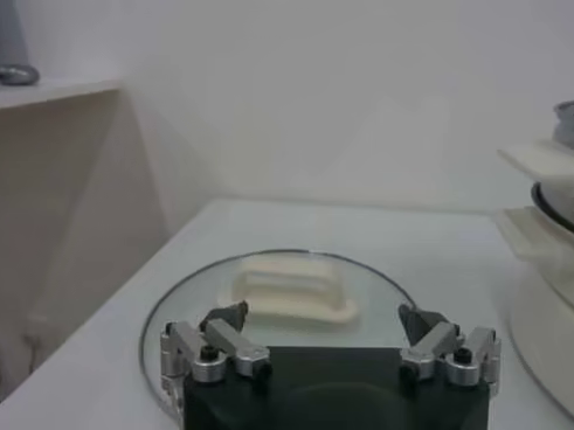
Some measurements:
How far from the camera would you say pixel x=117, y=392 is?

33.7 cm

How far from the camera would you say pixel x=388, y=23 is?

55.9 cm

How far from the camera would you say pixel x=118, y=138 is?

73.1 cm

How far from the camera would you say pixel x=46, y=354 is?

102.5 cm

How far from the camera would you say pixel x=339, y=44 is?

58.6 cm

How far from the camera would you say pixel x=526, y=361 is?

32.4 cm

